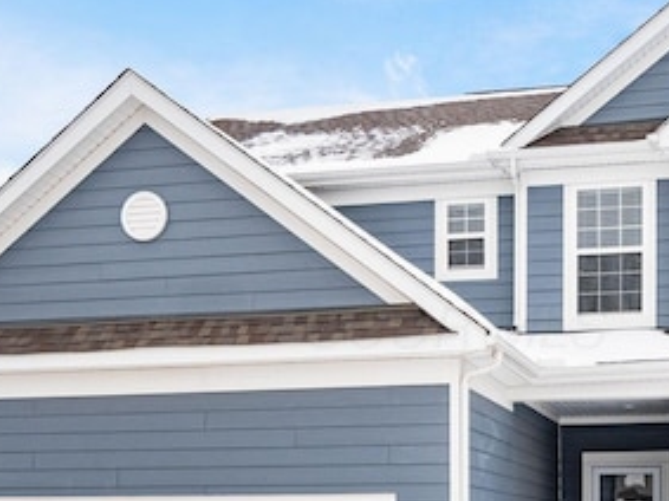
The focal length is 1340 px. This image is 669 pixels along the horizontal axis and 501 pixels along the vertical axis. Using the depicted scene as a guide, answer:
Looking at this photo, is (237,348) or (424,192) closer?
(237,348)

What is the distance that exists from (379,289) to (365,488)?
1.82 metres

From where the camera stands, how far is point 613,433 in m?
16.7

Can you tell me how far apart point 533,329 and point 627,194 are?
2005 mm

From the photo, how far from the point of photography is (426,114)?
1963 centimetres

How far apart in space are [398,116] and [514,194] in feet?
11.7

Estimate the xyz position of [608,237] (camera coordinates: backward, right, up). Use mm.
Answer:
(-16003, 3315, 163)

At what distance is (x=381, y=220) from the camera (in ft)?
56.9

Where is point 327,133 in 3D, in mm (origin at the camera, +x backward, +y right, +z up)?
(-19654, -92, 1695)

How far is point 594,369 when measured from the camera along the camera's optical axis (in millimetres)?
13970

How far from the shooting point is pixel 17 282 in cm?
1367

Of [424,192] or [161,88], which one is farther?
[424,192]

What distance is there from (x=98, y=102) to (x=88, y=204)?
1006mm

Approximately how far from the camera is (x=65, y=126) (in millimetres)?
13429

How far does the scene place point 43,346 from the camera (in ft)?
42.6

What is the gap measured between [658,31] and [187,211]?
6.71 metres

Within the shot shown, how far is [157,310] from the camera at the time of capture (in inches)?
518

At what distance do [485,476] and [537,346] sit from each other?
283 centimetres

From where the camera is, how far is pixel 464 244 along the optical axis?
16983 millimetres

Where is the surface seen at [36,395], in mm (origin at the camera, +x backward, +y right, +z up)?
(-13202, -2872, -1415)
